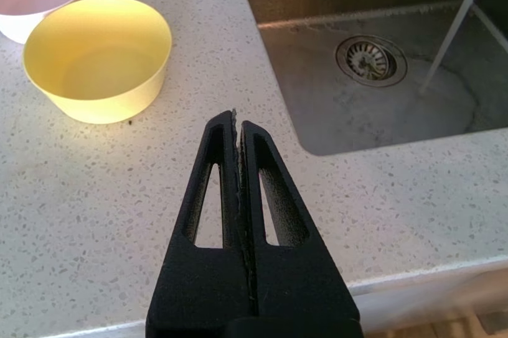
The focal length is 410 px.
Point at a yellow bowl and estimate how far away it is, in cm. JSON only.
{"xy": [98, 46], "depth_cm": 38.3}
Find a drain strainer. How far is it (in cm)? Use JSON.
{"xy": [371, 62], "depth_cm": 64.9}
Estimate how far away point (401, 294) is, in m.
0.311
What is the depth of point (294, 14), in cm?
71.3
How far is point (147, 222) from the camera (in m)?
0.300
